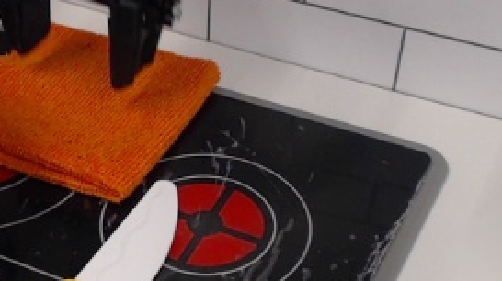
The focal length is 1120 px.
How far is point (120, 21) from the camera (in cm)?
49.3
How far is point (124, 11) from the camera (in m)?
0.49
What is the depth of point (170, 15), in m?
0.49
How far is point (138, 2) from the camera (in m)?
0.48
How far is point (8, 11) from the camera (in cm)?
52.4
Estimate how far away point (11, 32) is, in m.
0.53
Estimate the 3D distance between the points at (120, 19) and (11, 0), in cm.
5.8
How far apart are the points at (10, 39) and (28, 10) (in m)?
0.02
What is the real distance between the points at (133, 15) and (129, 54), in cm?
2.2
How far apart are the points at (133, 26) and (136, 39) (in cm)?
0.7
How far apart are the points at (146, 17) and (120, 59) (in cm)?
2.5
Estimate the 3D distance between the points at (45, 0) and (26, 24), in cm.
1.7
